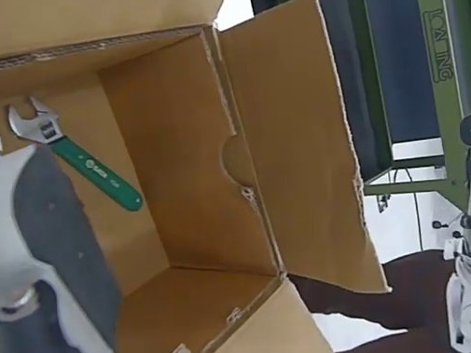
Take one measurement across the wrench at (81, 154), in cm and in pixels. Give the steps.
Real size ≈ 14.5 cm
Opposite edges: (9, 106), (143, 196)
Size in the image = sqrt((143 - 9)^2 + (196 - 106)^2) = 161 px
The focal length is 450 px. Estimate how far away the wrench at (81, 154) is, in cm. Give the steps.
Distance from the camera = focal length * real size / size in the image = 450 * 14.5 / 161 = 40.5 cm
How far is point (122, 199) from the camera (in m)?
0.434
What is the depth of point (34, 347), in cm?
6.9
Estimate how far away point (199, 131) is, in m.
0.393
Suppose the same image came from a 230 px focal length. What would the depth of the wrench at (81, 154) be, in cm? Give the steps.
Distance from the camera = focal length * real size / size in the image = 230 * 14.5 / 161 = 20.7 cm
